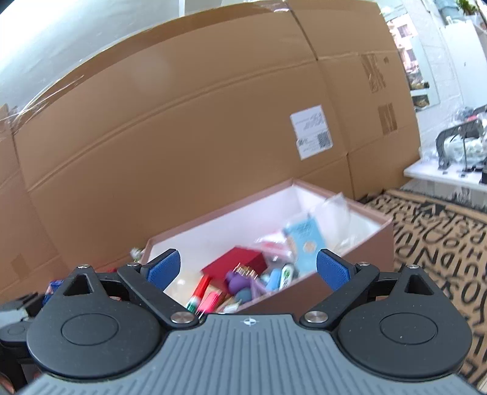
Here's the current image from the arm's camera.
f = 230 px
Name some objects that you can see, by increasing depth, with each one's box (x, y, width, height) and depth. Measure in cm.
- red marker: [186, 275, 25, 39]; 28.4 cm
- purple toy: [226, 272, 25, 23]; 28.7 cm
- dark red box: [201, 247, 66, 46]; 32.5 cm
- clear plastic bag: [251, 231, 44, 32]; 34.7 cm
- large brown cardboard sheet: [14, 0, 403, 267]; 36.7 cm
- open cardboard box: [142, 180, 252, 137]; 42.2 cm
- clear plastic bag: [419, 146, 20, 17]; 50.6 cm
- large brown cardboard sheet: [348, 126, 72, 73]; 50.7 cm

